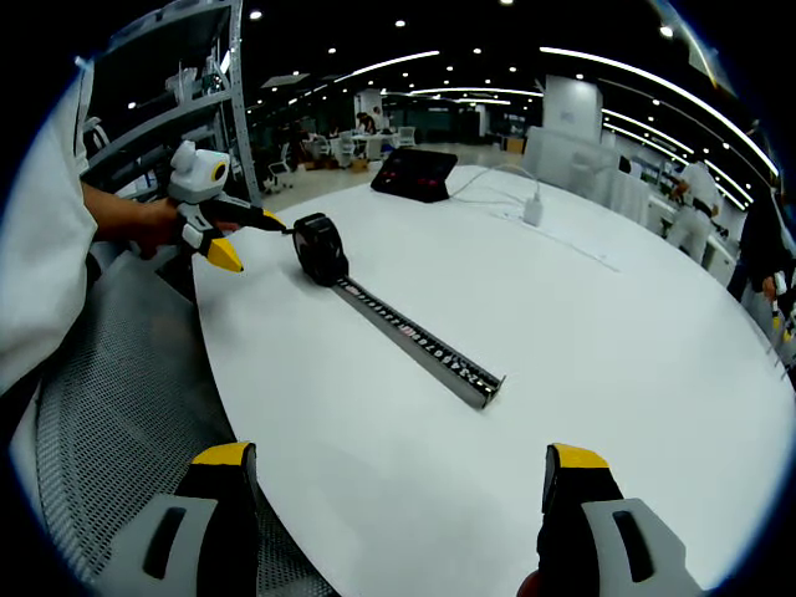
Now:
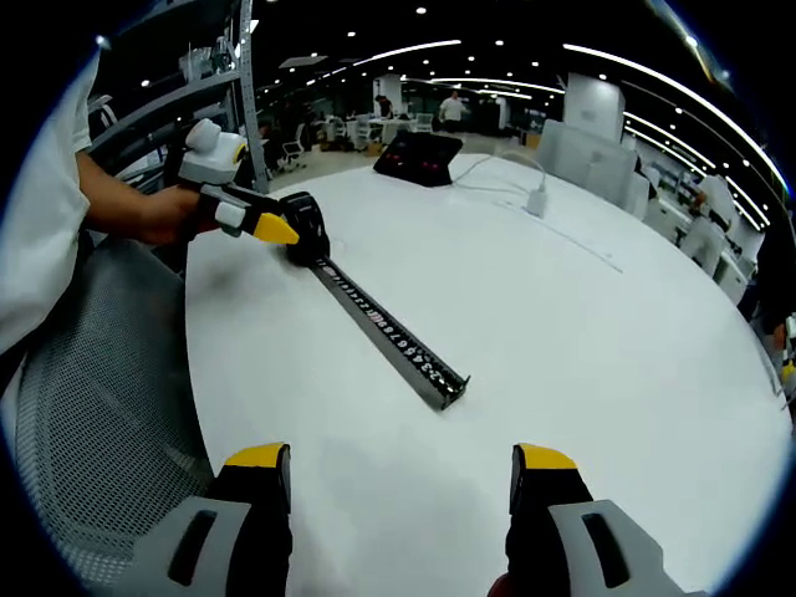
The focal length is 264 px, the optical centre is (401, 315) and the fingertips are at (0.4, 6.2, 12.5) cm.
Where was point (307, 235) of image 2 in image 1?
[326, 256]
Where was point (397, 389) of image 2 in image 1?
[435, 394]
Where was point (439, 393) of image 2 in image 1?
[481, 394]
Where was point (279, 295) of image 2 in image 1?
[306, 315]
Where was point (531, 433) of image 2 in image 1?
[562, 433]
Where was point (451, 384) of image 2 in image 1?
[489, 384]
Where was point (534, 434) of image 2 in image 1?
[564, 435]
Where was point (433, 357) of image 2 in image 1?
[468, 363]
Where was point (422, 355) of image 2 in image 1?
[458, 362]
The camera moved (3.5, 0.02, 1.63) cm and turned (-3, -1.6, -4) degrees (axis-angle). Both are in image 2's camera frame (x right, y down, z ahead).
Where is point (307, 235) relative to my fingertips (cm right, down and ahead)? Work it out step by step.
Match in image 1: (326, 256)
Lens distortion: too large to triangulate
Depth by eye: about 30.0 cm
Right of the camera: about -11.5 cm
Down from the camera: about -9.9 cm
From the fingertips = (right, down, depth) - fingertips = (-11.5, -9.9, 30.0) - (0.4, 6.2, 12.5) = (-11.9, -16.1, 17.5) cm
Would closing now pinch that exact spot? no
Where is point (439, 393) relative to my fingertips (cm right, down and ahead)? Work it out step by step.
Match in image 1: (481, 394)
Lens distortion: too large to triangulate
Depth by eye: about 17.8 cm
Right of the camera: about 2.7 cm
Down from the camera: about 5.4 cm
From the fingertips = (right, down, depth) - fingertips = (2.7, 5.4, 17.8) - (0.4, 6.2, 12.5) = (2.3, -0.8, 5.3) cm
Would closing now pinch that exact spot? no
